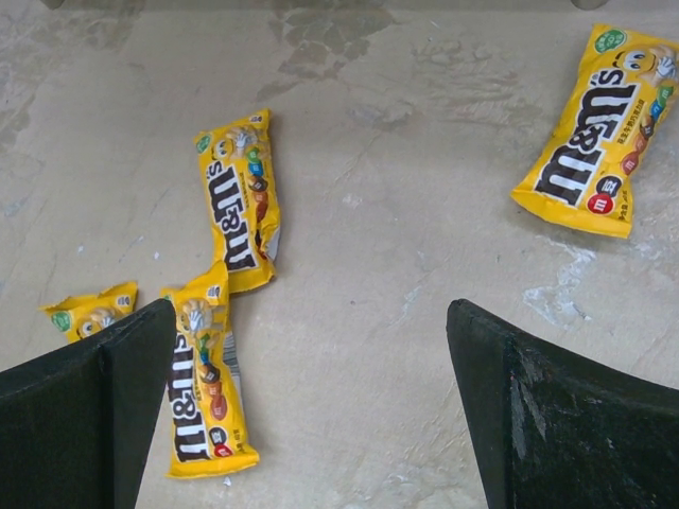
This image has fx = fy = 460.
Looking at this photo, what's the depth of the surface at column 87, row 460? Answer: 8.9 cm
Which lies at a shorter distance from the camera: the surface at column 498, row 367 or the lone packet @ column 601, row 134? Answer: The surface at column 498, row 367
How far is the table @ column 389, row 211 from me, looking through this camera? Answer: 30.5 cm
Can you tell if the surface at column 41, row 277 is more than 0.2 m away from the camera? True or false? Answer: True
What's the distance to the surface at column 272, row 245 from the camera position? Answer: 30.6 cm
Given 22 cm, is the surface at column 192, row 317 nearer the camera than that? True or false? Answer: False
